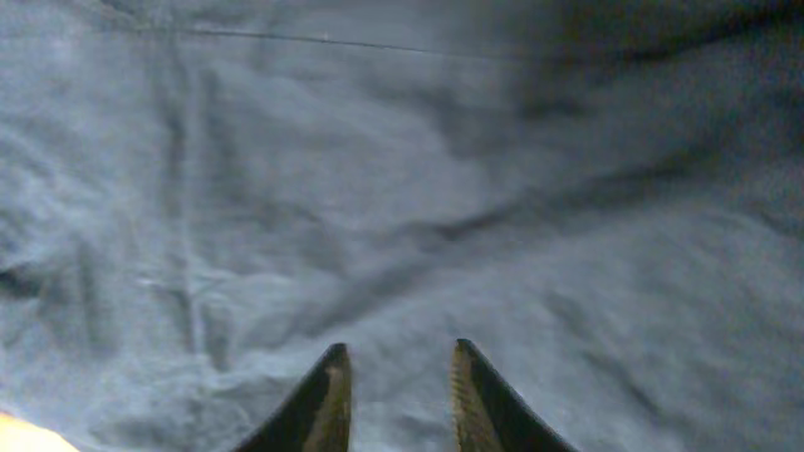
(1) How far must the end effector move forward until its tips are level with the cloth near 390,176?
[1] 91 millimeters
[2] 199 millimeters
[3] 437 millimeters
Solution: [1] 91 millimeters
(2) lateral offset of the cloth near 390,176 from the gripper fingers, in millimetres? No need to be exact.
Solution: Left 4 millimeters
